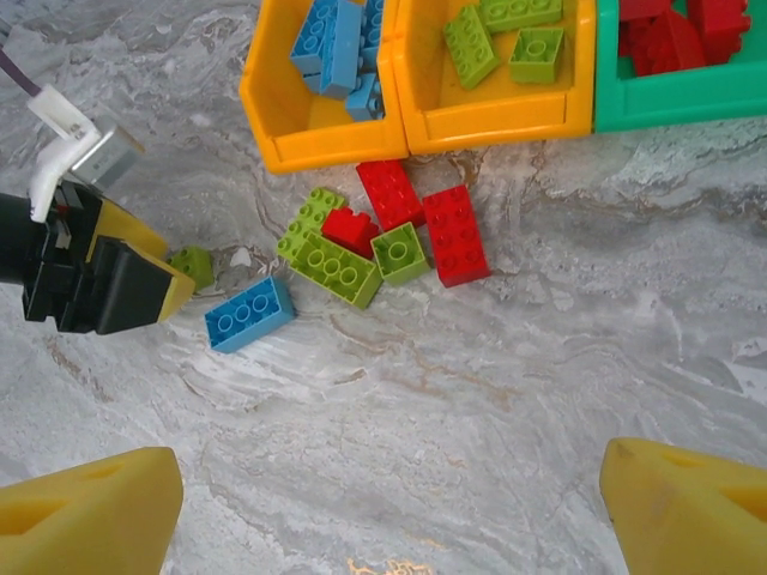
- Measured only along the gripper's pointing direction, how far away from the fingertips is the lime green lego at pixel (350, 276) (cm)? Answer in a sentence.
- The gripper's remaining advance to be level with the lime green lego at pixel (350, 276) is 23.5 cm.
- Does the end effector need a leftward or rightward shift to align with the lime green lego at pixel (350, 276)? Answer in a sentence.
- Horizontally, the lime green lego at pixel (350, 276) is offset from the gripper to the left.
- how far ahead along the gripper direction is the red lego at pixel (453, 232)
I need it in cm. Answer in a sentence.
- For the fingertips to be even with the red lego at pixel (453, 232), the arm must advance 22.7 cm.
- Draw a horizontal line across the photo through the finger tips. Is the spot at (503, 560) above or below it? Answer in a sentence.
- In the photo, the spot at (503, 560) is below the finger tips.
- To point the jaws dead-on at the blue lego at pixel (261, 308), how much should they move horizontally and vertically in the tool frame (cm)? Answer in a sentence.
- Aligning the claw with the blue lego at pixel (261, 308) in the gripper's frame takes 9.2 cm left and 9.1 cm down.
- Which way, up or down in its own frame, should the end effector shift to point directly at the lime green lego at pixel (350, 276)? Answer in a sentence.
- For pointing at the lime green lego at pixel (350, 276), the required vertical shift in the tool frame is down.
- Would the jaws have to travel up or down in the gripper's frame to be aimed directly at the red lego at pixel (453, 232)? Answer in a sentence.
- To aim directly at the red lego at pixel (453, 232), the end effector must shift, in its own frame, down.
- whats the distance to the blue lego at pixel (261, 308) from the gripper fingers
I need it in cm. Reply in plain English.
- Straight-line range from the fingertips to the blue lego at pixel (261, 308): 27.4 cm.
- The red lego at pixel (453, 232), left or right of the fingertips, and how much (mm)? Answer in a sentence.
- The off-center distance of the red lego at pixel (453, 232) from the gripper centerline is 45 mm right.
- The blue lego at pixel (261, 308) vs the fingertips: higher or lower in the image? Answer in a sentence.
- In the image, the blue lego at pixel (261, 308) appears higher than the fingertips.
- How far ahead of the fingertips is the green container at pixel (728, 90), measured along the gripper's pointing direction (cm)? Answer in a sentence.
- Looking down the gripper's axis, the fingertips are behind the green container at pixel (728, 90) by 21.0 cm.
